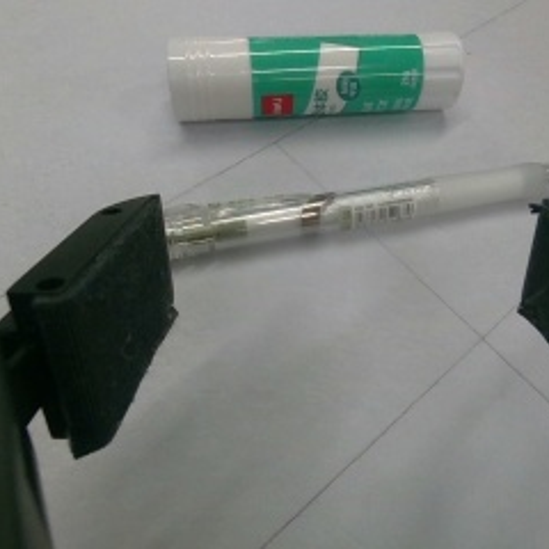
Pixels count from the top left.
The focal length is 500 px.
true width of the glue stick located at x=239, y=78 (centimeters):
2.4
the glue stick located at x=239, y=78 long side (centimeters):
9.4
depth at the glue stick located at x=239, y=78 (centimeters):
15.6
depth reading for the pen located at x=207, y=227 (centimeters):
14.0
